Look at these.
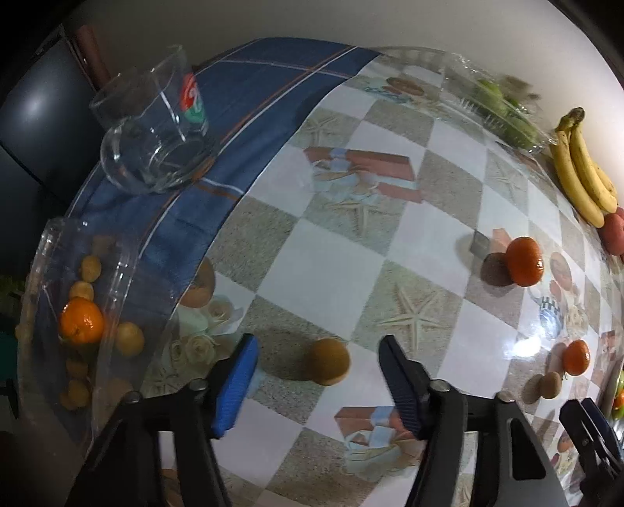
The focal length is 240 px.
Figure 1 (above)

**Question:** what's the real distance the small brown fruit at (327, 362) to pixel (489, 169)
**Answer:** Roughly 0.244m

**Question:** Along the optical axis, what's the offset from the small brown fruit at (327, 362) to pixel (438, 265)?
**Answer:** Roughly 0.036m

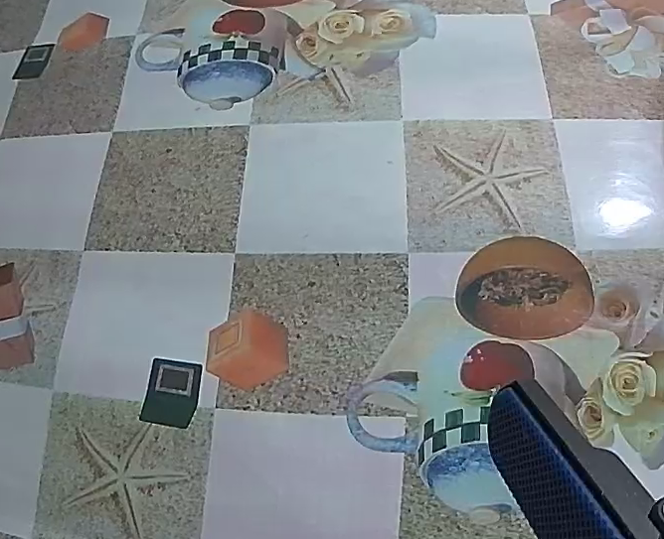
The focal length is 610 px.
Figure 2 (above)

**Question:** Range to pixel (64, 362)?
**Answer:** Roughly 0.223m

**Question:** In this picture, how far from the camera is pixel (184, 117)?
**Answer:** Roughly 0.266m

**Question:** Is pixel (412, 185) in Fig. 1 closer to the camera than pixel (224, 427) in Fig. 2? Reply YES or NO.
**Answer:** YES

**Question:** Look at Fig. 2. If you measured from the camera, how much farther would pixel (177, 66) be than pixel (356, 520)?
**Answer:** Roughly 0.083m

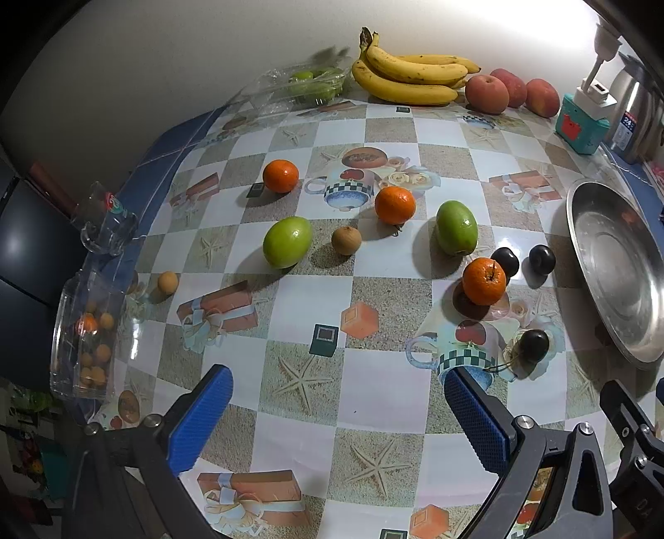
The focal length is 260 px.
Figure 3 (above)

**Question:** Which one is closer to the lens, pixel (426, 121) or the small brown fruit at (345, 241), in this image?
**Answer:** The small brown fruit at (345, 241)

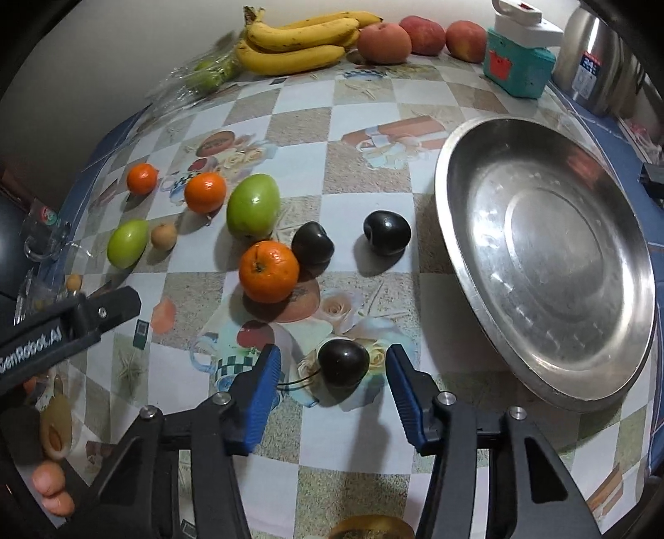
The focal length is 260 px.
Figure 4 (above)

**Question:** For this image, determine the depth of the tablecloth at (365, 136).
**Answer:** Roughly 0.191m

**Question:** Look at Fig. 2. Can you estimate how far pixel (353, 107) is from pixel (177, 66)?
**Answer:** Roughly 0.090m

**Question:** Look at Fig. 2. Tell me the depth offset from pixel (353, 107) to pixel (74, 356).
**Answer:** Roughly -0.035m

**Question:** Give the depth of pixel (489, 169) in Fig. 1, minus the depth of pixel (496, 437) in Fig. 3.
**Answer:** 0.124m

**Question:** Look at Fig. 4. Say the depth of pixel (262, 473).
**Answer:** Roughly 0.124m

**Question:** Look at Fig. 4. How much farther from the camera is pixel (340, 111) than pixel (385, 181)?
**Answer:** Roughly 0.035m

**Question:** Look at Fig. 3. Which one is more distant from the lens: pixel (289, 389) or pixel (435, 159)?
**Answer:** Pixel (435, 159)

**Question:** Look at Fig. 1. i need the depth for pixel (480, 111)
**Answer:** Roughly 0.209m

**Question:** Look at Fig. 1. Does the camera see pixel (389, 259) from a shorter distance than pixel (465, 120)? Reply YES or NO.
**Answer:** YES

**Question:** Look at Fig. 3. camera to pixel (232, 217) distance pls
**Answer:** Roughly 0.270m

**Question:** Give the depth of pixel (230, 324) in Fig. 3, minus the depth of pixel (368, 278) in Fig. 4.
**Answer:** 0.064m

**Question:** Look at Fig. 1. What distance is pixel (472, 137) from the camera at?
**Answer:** Roughly 0.198m

